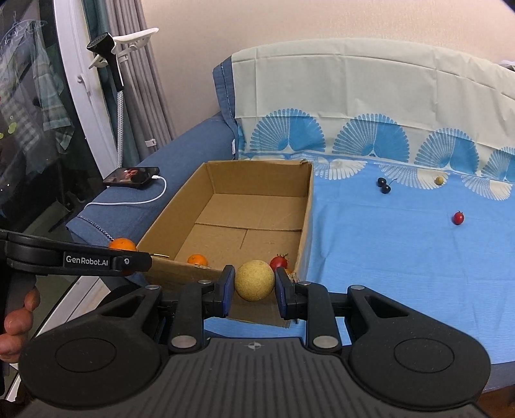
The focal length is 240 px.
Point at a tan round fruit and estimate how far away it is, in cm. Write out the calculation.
Position in the image: (254, 279)
Edge pixels: (254, 259), (254, 302)
Size in pixels = 302 - 259 = 43 px
True size ≈ 2.5 cm
Distance = focal length × true size / size in pixels = 240 × 2.5 / 43 = 14.0 cm
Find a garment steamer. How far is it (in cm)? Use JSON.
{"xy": [106, 51], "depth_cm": 61.4}
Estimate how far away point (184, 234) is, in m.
0.54
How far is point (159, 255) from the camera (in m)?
0.45
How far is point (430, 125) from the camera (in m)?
0.61
